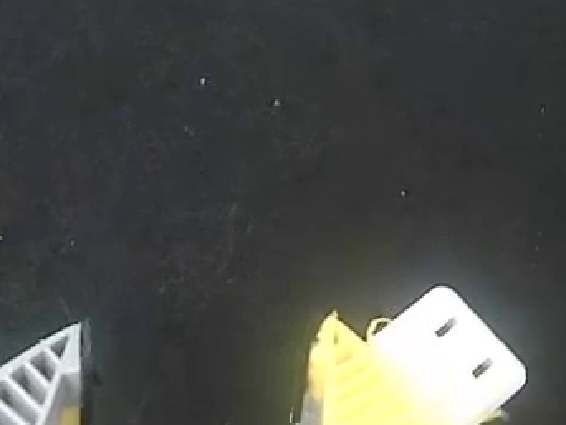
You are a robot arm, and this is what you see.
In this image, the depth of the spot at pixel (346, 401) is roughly 0.103 metres.
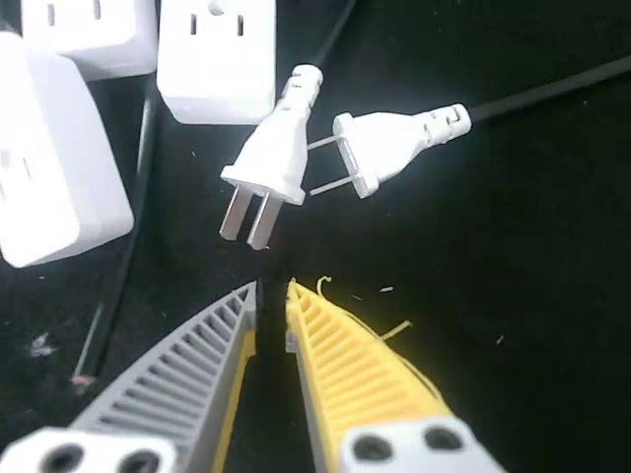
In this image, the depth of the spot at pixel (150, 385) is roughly 0.088 metres.
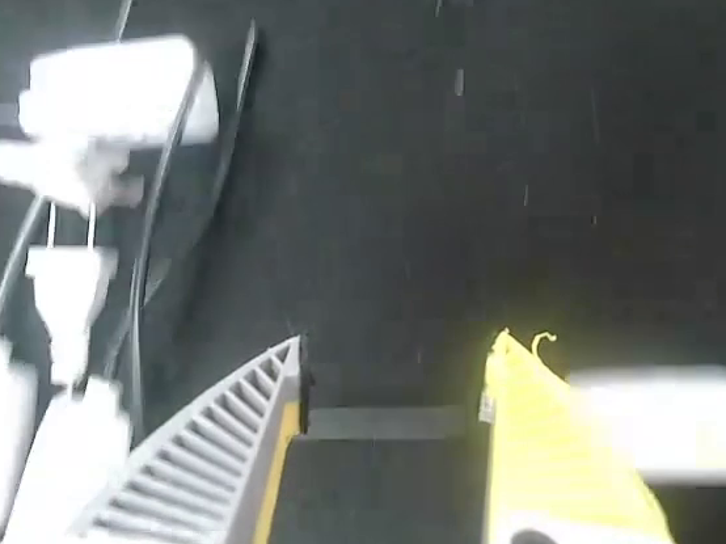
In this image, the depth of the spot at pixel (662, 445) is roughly 0.178 metres.
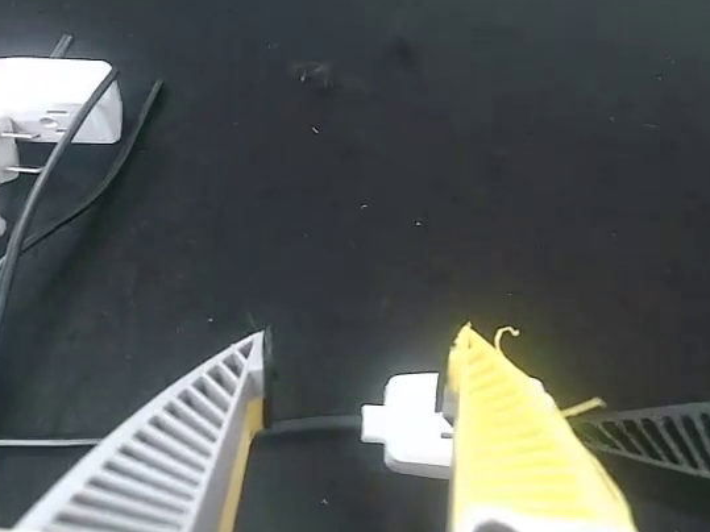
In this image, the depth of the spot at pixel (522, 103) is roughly 0.301 metres.
